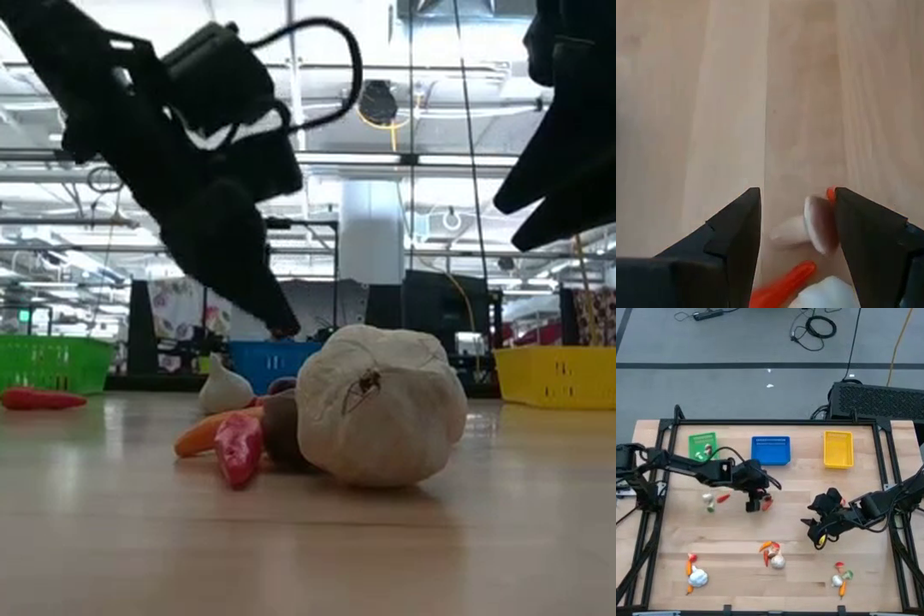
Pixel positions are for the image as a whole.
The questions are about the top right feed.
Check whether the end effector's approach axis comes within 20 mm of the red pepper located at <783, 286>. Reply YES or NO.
NO
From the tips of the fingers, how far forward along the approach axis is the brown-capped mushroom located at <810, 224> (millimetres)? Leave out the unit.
14
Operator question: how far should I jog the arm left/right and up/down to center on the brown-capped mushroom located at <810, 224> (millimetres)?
7 right, then 18 down
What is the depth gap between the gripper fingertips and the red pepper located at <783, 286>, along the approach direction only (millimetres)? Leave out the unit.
7
